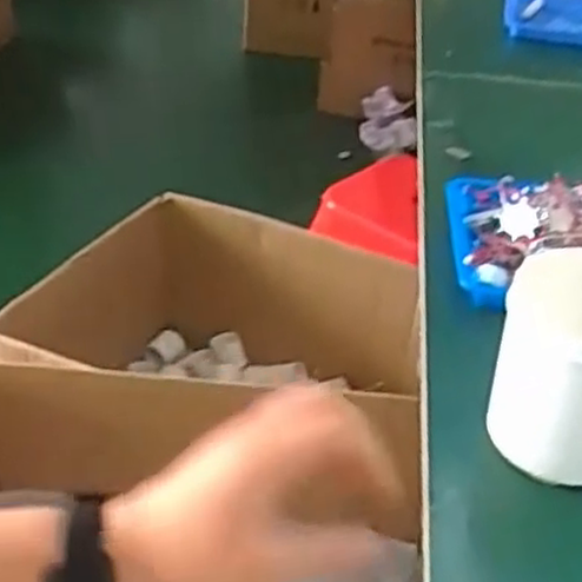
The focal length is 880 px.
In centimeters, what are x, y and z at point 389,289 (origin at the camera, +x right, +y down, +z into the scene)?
(16.3, -0.3, 144.8)

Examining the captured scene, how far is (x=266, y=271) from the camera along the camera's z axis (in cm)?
148.4

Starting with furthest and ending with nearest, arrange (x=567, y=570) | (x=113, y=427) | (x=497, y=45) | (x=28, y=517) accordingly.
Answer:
(x=497, y=45), (x=113, y=427), (x=567, y=570), (x=28, y=517)

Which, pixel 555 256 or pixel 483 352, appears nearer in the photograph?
pixel 555 256

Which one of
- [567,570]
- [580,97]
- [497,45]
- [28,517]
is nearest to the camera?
[28,517]

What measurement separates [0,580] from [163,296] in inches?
44.72

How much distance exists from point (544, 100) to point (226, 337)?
678 millimetres

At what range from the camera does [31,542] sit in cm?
43.4

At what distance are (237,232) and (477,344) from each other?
757mm

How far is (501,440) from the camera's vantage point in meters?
0.638

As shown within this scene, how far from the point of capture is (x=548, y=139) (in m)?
1.247

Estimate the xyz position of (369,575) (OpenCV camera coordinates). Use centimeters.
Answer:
(8.5, 30.9, 95.4)

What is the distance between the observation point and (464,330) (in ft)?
2.479

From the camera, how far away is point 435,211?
0.936 metres

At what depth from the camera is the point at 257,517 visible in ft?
1.470

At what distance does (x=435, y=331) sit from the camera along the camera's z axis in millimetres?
753

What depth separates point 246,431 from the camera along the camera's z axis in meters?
0.450

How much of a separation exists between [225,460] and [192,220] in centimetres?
103.4

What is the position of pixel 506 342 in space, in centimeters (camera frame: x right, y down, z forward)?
(15.5, 3.7, 62.7)

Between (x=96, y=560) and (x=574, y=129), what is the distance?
1009mm

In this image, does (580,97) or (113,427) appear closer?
(113,427)

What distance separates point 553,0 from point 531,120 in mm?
439

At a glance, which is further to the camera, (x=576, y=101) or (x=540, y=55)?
(x=540, y=55)
